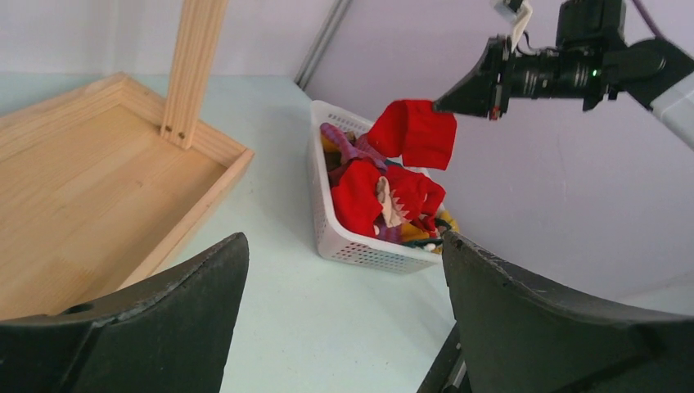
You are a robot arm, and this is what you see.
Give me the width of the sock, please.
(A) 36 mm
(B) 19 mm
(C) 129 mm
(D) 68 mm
C
